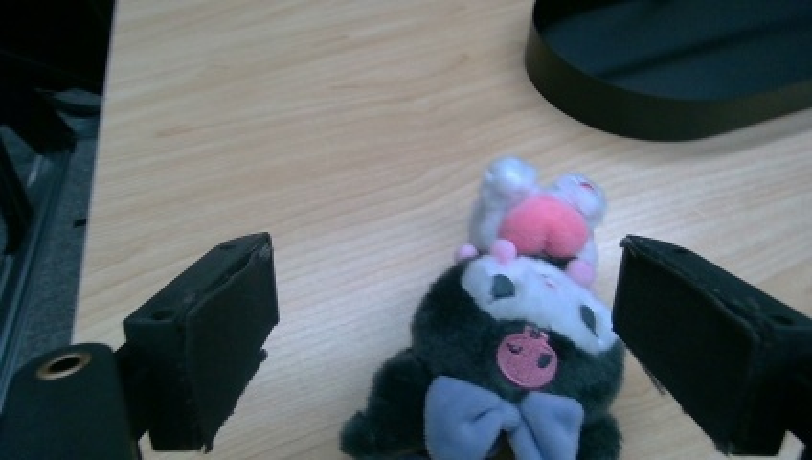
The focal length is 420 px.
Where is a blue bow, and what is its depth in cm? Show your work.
Pixel: (470, 414)
Edge pixels: (426, 417), (581, 417)
Span in the image = 581 − 426 = 155 px
Real span ≈ 4.6 cm
Depth = focal length × real span ÷ span in the image = 420 × 4.6 ÷ 155 = 12.5 cm
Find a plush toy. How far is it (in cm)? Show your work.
Pixel: (544, 219)
Edge pixels: (475, 205), (593, 231)
Span in the image = √((593 − 475)² + (231 − 205)²) = 121 px
Real span ≈ 4.6 cm
Depth = focal length × real span ÷ span in the image = 420 × 4.6 ÷ 121 = 16.0 cm
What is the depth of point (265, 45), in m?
0.319
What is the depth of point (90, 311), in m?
0.199
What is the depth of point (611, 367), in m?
0.133
